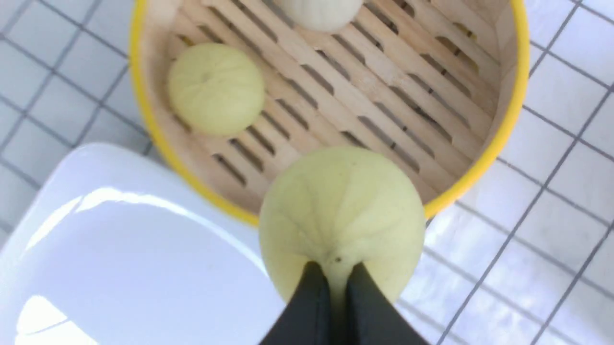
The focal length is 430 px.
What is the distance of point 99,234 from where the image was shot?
30.7cm

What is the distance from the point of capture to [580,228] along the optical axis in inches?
10.77

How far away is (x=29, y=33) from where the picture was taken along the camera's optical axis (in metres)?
0.32

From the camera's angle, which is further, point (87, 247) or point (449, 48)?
point (87, 247)

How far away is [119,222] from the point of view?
306 millimetres

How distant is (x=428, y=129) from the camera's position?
0.27m

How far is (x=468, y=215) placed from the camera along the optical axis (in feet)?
0.92

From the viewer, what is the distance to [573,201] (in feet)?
0.90

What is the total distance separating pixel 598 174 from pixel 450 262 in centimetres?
10.7

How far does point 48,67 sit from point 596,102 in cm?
37.7

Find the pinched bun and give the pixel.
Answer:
[340,210]

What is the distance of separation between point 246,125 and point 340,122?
0.06 meters

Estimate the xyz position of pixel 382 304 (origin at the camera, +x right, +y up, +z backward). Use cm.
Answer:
(1.4, -2.5, -8.4)

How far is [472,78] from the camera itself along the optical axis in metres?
0.27

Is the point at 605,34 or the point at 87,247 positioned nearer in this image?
the point at 605,34

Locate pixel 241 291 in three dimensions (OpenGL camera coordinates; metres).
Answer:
(-0.045, -0.078, -0.294)

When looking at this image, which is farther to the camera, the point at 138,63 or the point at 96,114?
the point at 96,114

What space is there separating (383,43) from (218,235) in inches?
6.61
